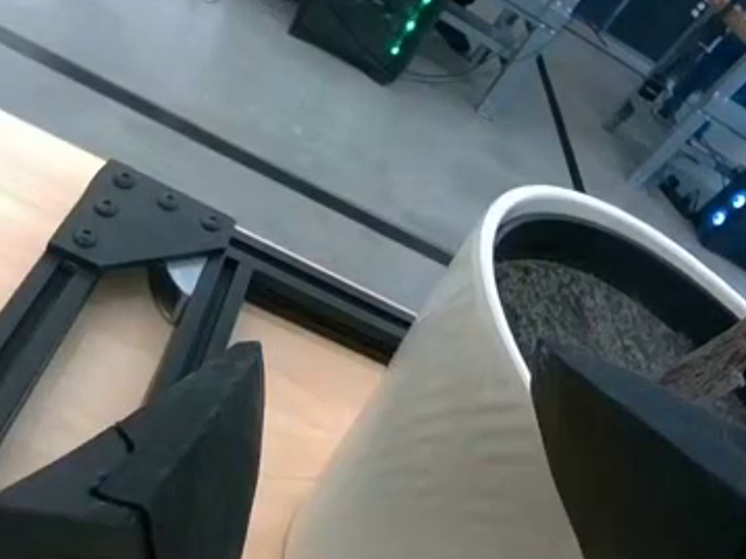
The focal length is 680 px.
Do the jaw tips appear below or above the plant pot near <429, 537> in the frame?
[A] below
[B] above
[B] above
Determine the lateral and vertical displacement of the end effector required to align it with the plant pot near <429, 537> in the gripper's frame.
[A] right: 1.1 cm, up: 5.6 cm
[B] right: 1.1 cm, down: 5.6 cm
[B] right: 1.1 cm, down: 5.6 cm
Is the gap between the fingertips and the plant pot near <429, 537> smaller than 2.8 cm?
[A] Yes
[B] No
[B] No
